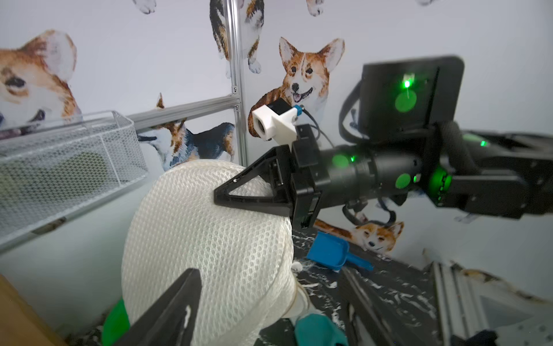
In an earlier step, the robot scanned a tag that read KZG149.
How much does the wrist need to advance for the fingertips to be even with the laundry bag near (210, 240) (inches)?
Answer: 2.6 inches ahead.
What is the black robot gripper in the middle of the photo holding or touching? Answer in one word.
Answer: Bag
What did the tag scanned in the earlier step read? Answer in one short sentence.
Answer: The tag read KZG149.
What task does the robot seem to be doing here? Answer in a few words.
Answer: Handling a white mesh laundry bag
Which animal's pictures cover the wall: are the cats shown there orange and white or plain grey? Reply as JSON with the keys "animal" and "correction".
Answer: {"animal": "dog", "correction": "The wall shows dogs, not cats; several are orange and white."}
